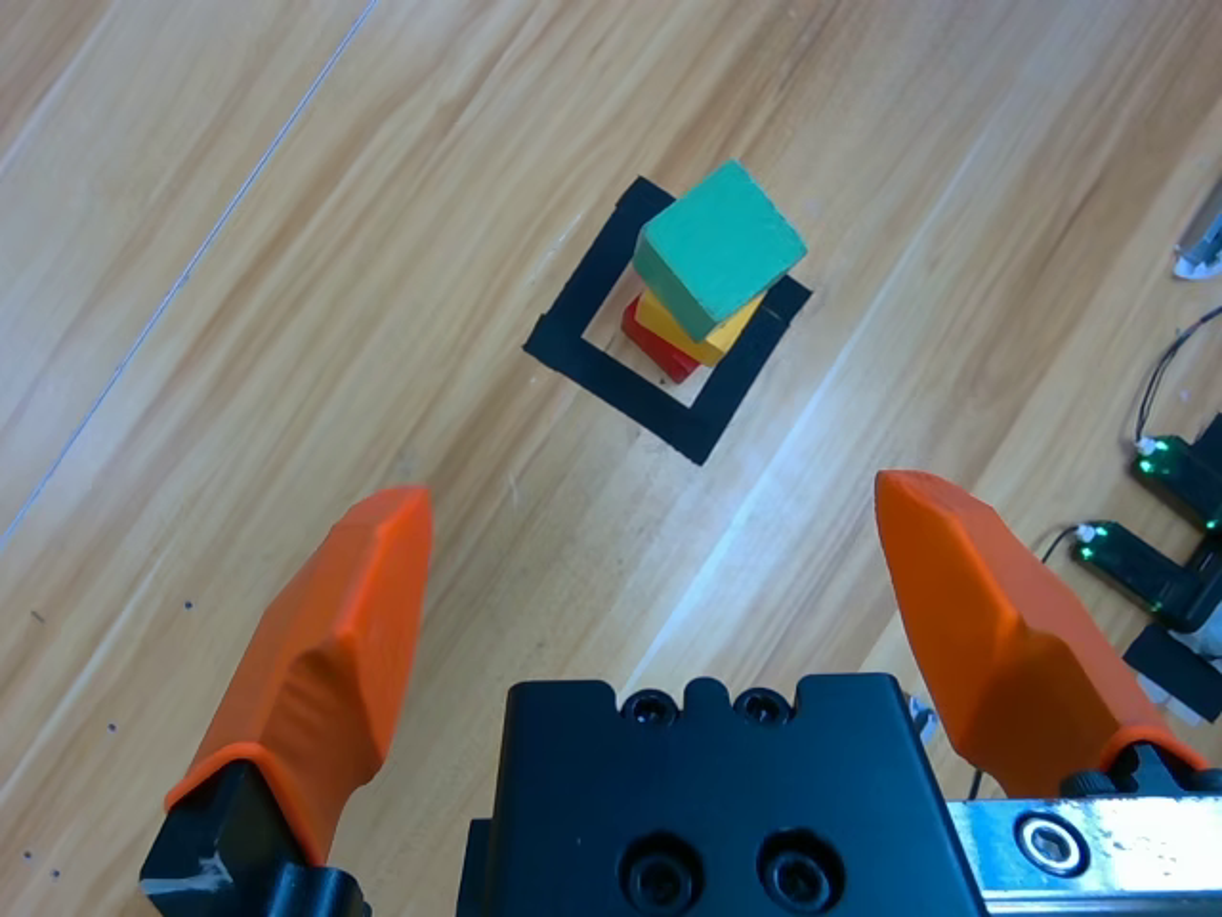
Input: Am I right that the green cube at (718, 247) is wider than 100 mm? Return a boolean.
Output: False
Input: Need depth of the green cube at (718, 247) from the camera. Give it in millimetres. Digits only.
Output: 245
Input: Give me the range from the camera to the yellow cube at (655, 316). Give it in millimetres. Digits only.
Output: 295
